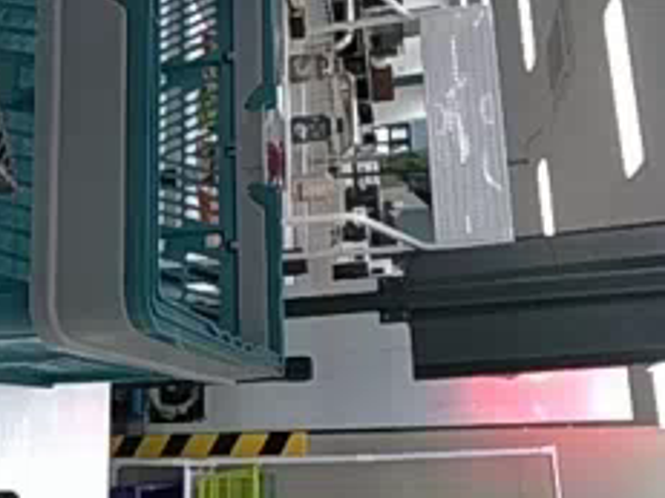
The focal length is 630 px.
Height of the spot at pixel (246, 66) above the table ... 21 cm.
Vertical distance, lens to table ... 36 cm.
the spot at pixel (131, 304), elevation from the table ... 24 cm.
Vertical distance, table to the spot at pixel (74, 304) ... 21 cm.
